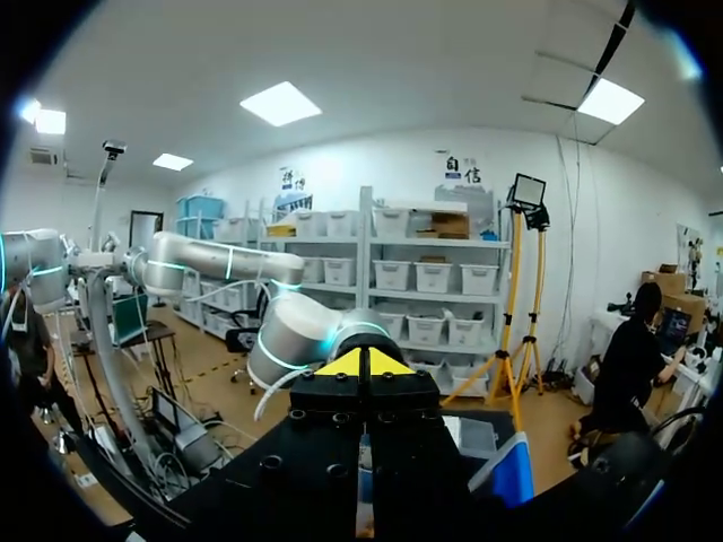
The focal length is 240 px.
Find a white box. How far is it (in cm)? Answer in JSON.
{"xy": [433, 276], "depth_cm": 175.4}
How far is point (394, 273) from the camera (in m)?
1.85
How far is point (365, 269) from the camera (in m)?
1.93
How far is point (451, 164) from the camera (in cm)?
215.3
